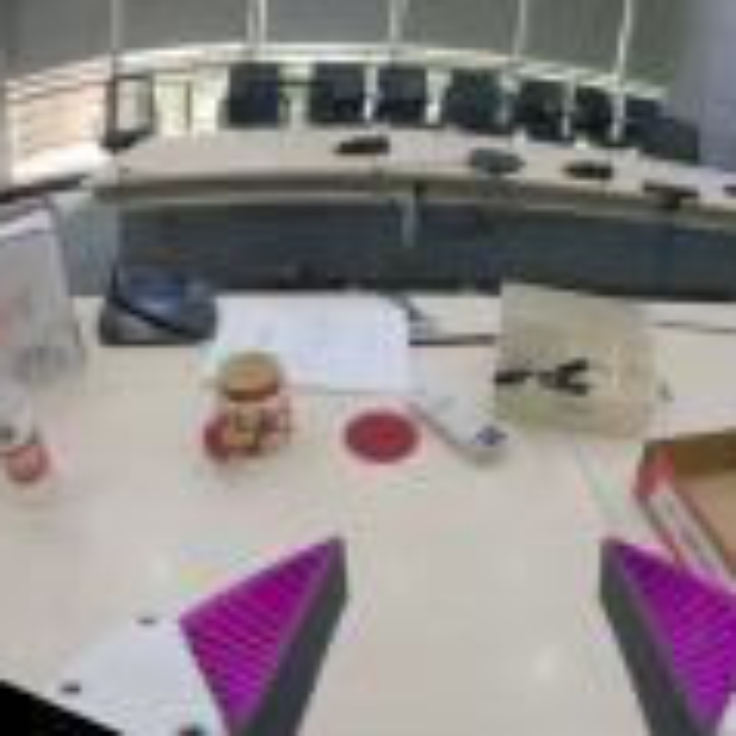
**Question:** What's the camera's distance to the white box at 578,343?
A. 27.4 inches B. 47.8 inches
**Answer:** A

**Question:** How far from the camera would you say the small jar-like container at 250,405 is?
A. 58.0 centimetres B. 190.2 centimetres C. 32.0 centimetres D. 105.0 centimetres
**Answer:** A

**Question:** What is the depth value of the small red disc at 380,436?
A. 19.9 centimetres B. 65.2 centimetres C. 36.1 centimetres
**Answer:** B

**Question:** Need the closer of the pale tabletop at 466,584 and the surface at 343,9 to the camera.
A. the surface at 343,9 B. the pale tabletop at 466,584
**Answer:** B

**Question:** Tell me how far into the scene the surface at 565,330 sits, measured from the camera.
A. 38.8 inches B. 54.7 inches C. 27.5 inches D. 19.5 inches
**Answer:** C

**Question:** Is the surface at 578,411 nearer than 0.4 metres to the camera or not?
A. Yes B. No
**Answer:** B

